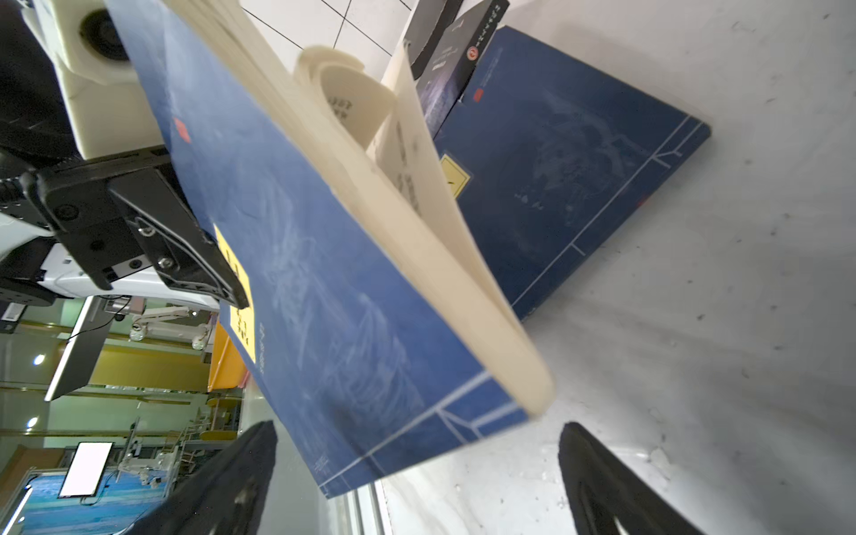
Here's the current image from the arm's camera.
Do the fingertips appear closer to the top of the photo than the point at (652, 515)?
Yes.

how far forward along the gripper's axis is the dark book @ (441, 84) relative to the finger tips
Along the tool axis, the dark book @ (441, 84) sits beyond the tool tip by 22.1 cm.

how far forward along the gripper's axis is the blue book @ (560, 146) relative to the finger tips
Along the tool axis, the blue book @ (560, 146) sits beyond the tool tip by 11.0 cm.

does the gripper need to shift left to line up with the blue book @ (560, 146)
no

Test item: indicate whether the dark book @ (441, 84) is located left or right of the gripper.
Relative to the end effector, the dark book @ (441, 84) falls on the right.

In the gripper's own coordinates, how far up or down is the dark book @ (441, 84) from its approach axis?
The up/down move of the end effector in its own frame that lines it up with the dark book @ (441, 84) is 10.4 cm up.

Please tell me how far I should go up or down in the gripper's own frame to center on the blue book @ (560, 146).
The TCP, moving up or down in the gripper's frame to center on the blue book @ (560, 146), needs to go 7.0 cm up.

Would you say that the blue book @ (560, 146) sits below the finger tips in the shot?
No.

